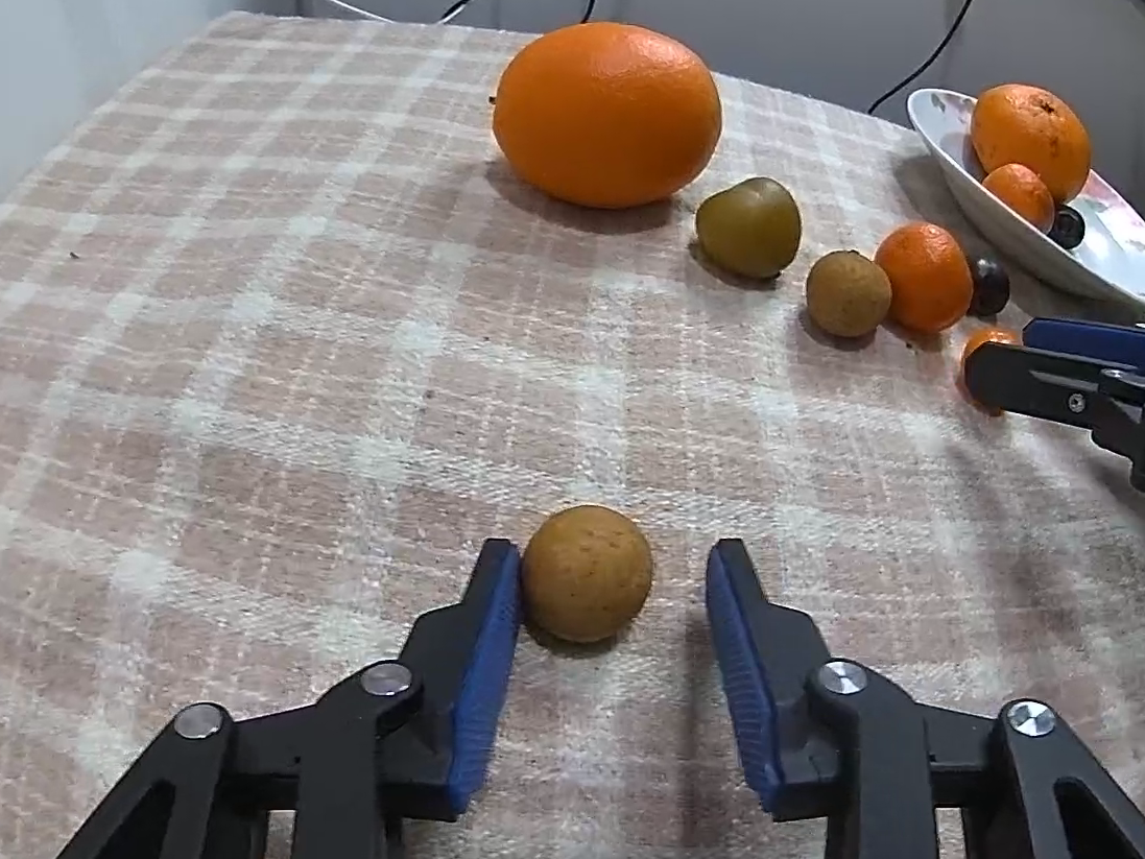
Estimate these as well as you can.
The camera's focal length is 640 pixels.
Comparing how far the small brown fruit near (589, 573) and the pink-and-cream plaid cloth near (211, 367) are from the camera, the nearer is the small brown fruit.
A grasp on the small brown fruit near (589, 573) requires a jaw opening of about 2.4cm.
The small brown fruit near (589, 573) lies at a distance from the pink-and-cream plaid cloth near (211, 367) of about 10.8cm.
